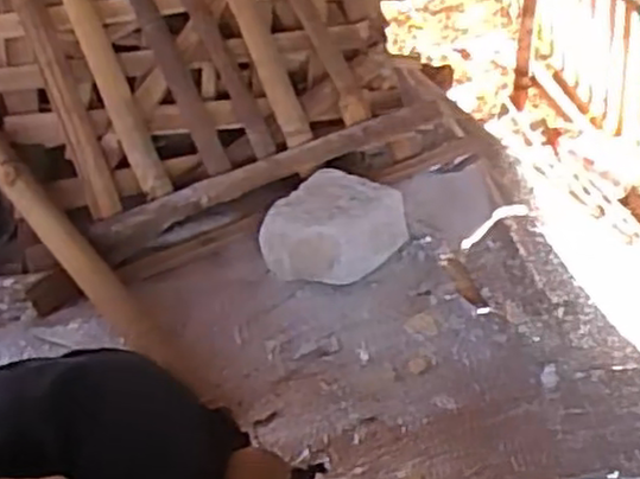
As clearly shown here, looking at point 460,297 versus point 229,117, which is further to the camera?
point 229,117

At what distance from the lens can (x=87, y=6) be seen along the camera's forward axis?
111.8cm

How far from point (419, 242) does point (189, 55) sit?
0.400m

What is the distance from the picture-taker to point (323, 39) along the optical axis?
3.640ft

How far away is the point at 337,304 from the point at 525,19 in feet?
5.238

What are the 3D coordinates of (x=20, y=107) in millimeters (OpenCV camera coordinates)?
(-372, -165, 1070)

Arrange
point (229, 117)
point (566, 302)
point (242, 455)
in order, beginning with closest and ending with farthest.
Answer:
1. point (242, 455)
2. point (566, 302)
3. point (229, 117)

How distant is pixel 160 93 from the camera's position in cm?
106.2

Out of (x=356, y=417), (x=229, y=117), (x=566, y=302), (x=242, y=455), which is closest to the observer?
(x=242, y=455)

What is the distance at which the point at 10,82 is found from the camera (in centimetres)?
107.1

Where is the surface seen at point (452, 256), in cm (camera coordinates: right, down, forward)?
(15.3, 2.0, 94.3)

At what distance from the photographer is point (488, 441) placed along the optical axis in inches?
29.36

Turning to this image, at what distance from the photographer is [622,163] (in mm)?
1983

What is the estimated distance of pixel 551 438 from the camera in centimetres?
74.0

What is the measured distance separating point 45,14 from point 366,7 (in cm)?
42.7

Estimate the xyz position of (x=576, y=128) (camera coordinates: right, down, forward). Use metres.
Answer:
(0.676, -0.293, 2.145)

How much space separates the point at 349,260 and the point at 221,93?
0.327m

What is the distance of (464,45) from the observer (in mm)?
2619

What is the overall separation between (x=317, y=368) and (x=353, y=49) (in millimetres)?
472

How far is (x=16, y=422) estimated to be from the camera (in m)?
0.639

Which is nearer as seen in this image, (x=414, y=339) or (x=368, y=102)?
(x=414, y=339)

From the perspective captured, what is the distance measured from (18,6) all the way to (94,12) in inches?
3.71

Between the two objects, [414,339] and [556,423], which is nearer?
[556,423]
